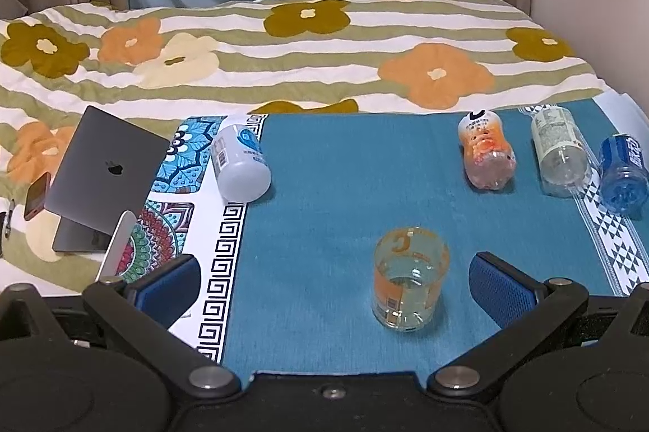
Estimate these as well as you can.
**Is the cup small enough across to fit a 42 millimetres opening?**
No

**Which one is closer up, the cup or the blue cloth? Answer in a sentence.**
Measured from the camera, the closer of the cup and the blue cloth is the cup.

